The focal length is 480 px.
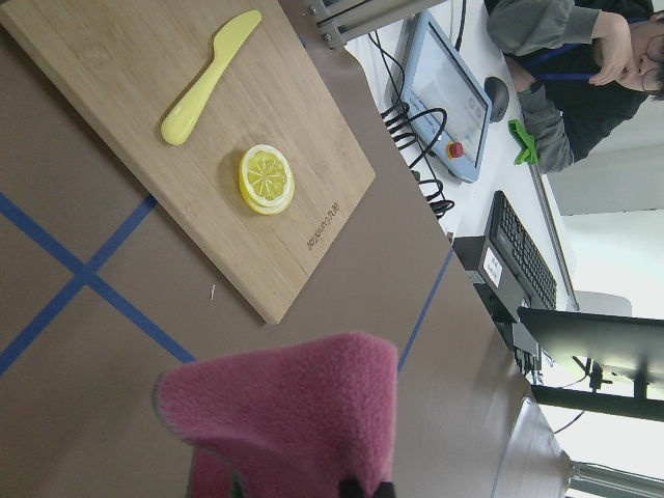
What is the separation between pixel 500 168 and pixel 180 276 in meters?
0.96

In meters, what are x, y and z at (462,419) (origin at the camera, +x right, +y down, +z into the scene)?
(0.210, 0.272, 0.782)

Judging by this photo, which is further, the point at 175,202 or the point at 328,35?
the point at 328,35

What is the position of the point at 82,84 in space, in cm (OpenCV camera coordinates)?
(-17.9, -12.0, 34.5)

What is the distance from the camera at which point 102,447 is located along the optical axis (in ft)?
1.19

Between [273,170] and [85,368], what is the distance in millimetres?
227

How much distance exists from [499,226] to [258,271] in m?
0.78

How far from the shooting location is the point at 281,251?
48.3 centimetres

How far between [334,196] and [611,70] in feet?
2.86

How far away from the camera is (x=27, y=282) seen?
33.0cm

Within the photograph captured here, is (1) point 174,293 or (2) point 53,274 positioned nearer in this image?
(2) point 53,274

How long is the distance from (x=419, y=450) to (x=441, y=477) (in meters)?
0.08

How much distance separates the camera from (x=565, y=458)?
117.2cm

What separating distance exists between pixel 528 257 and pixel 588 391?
1.157 ft

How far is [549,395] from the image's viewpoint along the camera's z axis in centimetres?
103.3

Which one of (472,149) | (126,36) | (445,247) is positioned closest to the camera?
(126,36)

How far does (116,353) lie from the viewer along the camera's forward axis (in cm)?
37.4

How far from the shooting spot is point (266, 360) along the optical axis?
0.550ft

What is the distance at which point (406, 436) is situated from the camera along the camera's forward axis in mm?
662

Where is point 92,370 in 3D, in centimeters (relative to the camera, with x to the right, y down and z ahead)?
(-17.9, 8.9, 36.0)

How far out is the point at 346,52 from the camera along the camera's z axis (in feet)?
1.91

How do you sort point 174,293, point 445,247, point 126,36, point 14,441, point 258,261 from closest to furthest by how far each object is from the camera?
point 14,441
point 126,36
point 174,293
point 258,261
point 445,247

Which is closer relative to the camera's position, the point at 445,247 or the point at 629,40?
the point at 445,247
